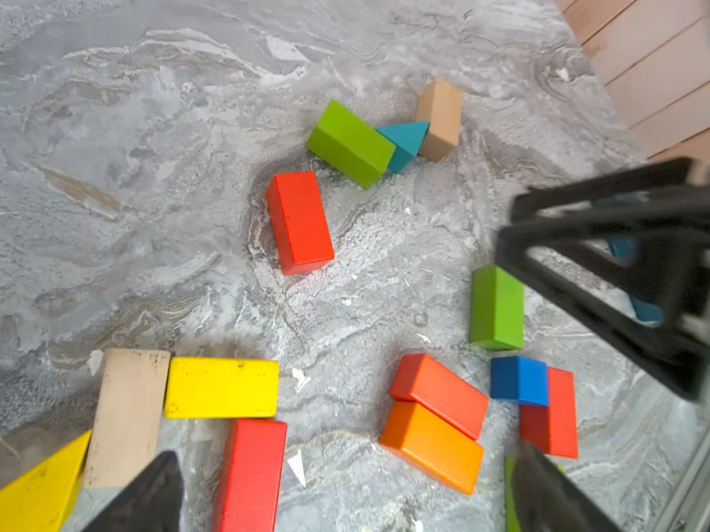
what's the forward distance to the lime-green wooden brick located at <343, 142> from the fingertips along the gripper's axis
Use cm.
Around 21.9 cm forward.
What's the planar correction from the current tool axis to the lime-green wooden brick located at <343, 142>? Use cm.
Shift 0.3 cm to the left and 2.0 cm up.
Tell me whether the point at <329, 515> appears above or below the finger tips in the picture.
The point at <329, 515> appears below the finger tips in the picture.
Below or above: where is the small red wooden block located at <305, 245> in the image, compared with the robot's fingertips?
The small red wooden block located at <305, 245> appears above the robot's fingertips in the image.
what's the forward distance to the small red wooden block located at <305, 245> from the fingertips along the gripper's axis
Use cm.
Around 16.0 cm forward.
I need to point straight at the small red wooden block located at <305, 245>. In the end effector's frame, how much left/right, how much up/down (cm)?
In the end effector's frame, pointing the fingers straight at the small red wooden block located at <305, 245> calls for a shift of 2.7 cm to the left and 2.8 cm down.
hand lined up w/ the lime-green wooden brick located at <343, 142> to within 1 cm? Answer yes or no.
no
